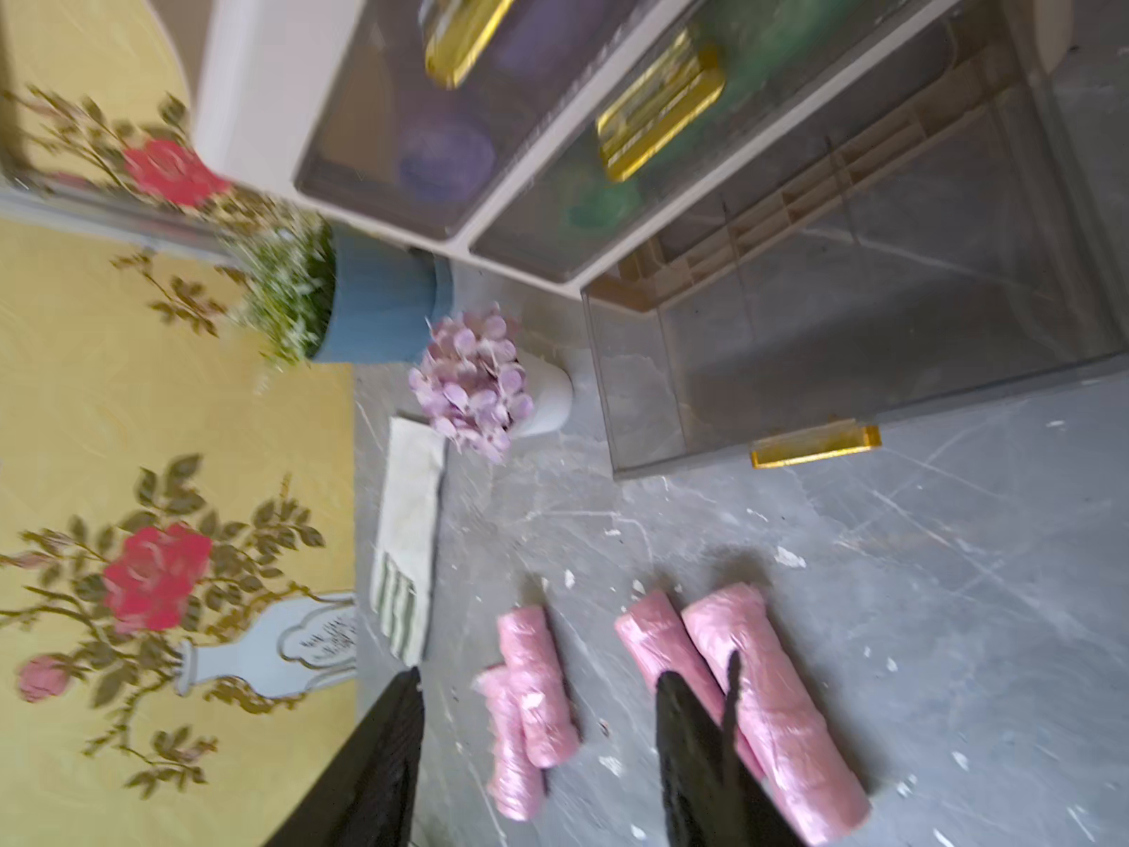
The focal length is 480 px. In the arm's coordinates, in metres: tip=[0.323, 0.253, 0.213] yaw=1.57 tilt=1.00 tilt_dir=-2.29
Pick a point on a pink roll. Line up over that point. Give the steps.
Pink roll: at (523, 633)
Where the gripper would land: (862, 577)
Error right in the picture ≈ -0.215 m
Error up in the picture ≈ -0.064 m
Picture right, in the arm's axes = (cos(yaw), sin(yaw)) = (cos(1.57), sin(1.57)) = (0.001, 1.000)
Picture up, in the arm's axes = (-sin(yaw), cos(yaw)) = (-1.000, 0.001)
Move = error right · picture right + error up · picture up = -0.215 · (0.001, 1.000) + (-0.064) · (-1.000, 0.001) = (0.064, -0.215) m
Target = tip + move = (0.323, 0.253) + (0.064, -0.215) = (0.387, 0.038) m
Distance to move = √(0.064² + (-0.215)²) = 0.224 m
Lined up before the move (within 0.02 m)? 0.224 ≥ 0.02, so no
